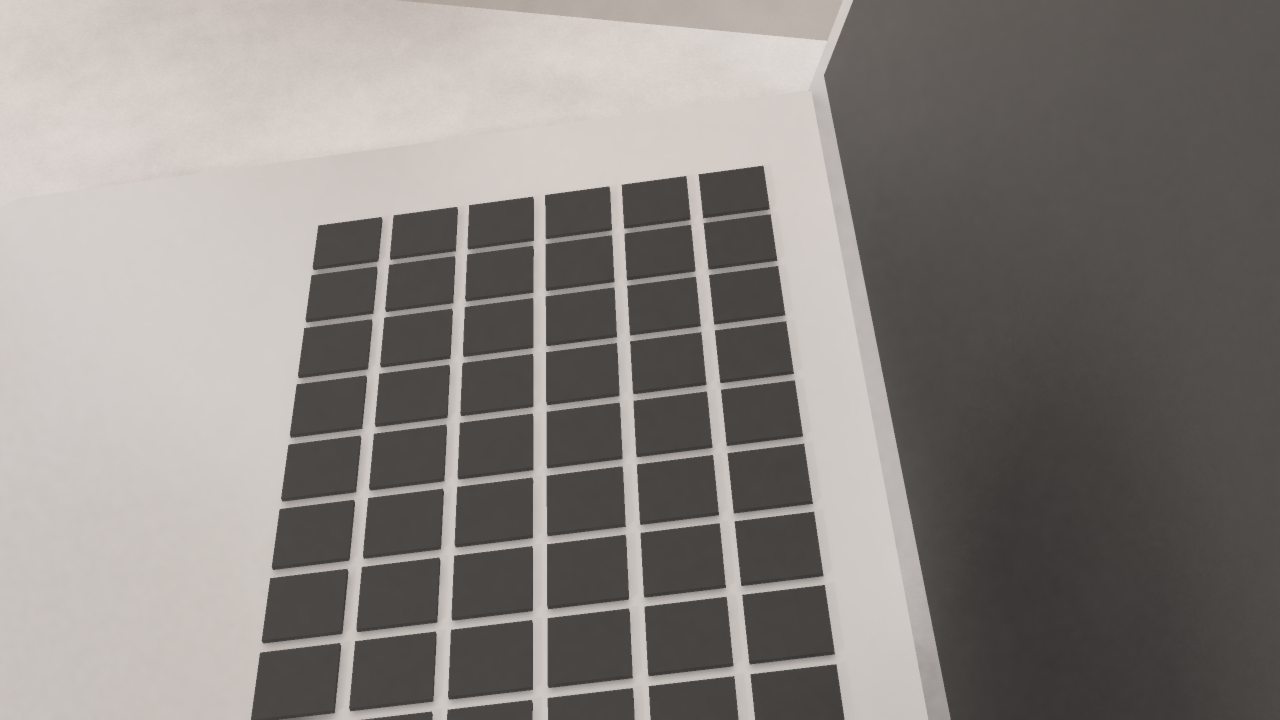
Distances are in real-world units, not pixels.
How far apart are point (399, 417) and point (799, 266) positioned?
97 mm

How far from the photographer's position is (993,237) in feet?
1.113

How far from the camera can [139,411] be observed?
423 mm

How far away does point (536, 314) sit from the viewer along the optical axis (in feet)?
1.406

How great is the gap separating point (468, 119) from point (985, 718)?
0.847 feet

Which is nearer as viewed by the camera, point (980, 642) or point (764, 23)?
point (980, 642)

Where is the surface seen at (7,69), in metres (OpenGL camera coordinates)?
(-0.190, 0.087, -0.561)

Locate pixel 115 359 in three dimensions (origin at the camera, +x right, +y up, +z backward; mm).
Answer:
(-123, 0, -438)

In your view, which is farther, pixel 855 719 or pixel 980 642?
pixel 855 719

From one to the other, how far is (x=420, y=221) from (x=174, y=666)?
0.447ft

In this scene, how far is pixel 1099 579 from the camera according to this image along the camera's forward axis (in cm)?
27.7

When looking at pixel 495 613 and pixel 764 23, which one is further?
pixel 764 23

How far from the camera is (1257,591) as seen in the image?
0.770ft

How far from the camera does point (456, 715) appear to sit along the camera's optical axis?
1.141 feet

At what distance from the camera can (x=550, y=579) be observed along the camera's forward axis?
0.369 m

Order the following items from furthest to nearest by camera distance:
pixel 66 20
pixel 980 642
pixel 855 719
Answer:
pixel 66 20 > pixel 855 719 > pixel 980 642

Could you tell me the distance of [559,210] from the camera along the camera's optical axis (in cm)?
45.4

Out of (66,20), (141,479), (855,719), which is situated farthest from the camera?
(66,20)

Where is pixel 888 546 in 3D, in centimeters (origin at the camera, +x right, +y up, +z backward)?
(4.8, -3.6, -36.4)

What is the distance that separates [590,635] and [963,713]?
7.6 centimetres

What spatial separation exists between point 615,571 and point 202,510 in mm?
94

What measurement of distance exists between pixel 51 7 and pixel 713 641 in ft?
1.136

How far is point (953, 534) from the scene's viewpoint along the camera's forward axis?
1.100ft
